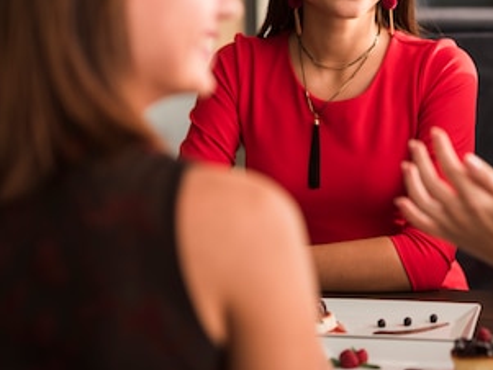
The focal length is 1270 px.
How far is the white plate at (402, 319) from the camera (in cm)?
182.6
